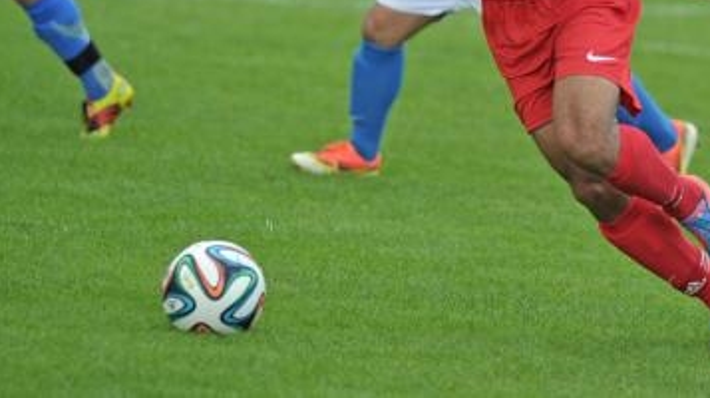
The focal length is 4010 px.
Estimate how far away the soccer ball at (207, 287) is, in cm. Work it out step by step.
Opposite edges: (161, 287), (266, 287)
Physical size ≈ 30.0 cm
Size in pixels = 266 - 161 = 105 px
Depth = focal length * physical size / size in pixels = 4010 * 30.0 / 105 = 1145.7 cm
